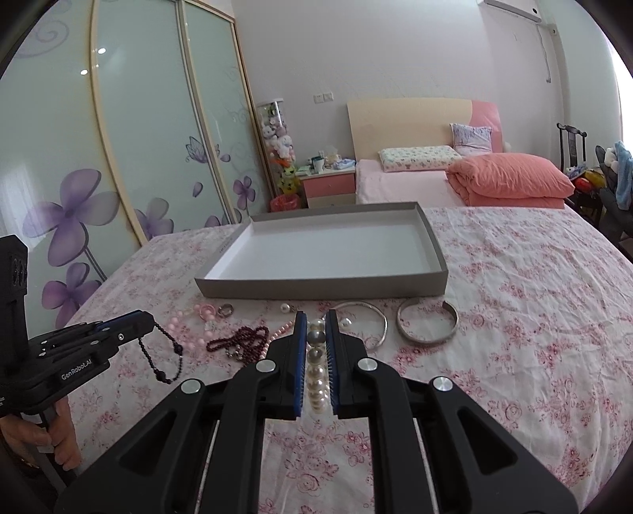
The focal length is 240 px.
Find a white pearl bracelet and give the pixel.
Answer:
(316,375)

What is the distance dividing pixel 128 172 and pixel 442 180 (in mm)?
1812

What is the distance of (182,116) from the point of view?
1.18 m

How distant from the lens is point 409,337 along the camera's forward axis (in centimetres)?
20.9

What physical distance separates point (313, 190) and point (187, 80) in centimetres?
138.3

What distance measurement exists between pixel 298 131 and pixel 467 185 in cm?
164.8

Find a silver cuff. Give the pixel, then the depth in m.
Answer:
(427,324), 0.227 m

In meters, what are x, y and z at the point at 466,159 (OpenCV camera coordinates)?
(0.847, -0.545, 1.106)

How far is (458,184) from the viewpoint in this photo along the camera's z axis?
123.4 cm

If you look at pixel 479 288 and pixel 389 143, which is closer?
pixel 479 288

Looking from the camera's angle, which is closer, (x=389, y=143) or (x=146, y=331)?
(x=146, y=331)

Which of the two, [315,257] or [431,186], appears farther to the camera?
[431,186]

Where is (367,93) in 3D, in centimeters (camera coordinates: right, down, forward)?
(46.4, -148.0, 181.5)

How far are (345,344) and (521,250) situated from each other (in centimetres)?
36.6

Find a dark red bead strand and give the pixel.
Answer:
(241,344)

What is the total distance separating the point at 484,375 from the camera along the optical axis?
0.520 feet

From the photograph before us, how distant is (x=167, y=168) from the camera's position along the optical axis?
1122mm

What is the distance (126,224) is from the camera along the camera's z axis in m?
0.83

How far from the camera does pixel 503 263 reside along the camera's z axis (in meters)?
0.27

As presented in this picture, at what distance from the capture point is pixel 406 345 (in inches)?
8.37
